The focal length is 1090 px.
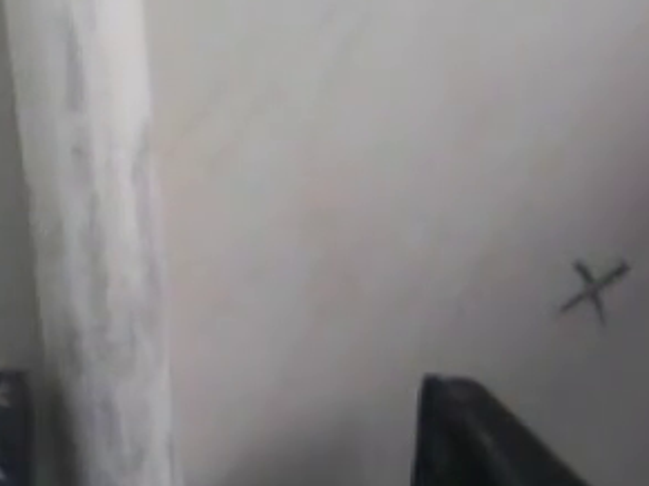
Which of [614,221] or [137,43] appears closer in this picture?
[137,43]

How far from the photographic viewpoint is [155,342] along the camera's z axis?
124 mm

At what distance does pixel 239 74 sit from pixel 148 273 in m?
0.024

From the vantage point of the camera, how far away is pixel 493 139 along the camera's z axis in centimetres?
12.8

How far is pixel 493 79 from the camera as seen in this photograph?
125mm

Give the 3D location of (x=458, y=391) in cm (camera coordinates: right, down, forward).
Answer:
(1.3, 1.5, 11.5)

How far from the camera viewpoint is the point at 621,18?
0.126 meters

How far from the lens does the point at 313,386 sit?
133 mm

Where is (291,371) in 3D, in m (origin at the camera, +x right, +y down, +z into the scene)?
(-0.004, 0.015, 0.132)

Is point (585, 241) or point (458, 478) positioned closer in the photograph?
point (458, 478)

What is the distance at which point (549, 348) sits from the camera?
0.138m

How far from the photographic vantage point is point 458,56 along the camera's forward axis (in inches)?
4.86

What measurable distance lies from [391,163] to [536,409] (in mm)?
38

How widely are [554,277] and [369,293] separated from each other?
0.074ft

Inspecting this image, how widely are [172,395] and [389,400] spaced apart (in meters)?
0.026

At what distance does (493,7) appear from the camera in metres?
0.122

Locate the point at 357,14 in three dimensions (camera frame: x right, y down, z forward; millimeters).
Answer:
(4, -25, 119)

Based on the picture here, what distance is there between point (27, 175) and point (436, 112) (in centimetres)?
4.6

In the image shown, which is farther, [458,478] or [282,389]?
[282,389]

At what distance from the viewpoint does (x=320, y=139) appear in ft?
0.404

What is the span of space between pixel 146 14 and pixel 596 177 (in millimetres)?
56
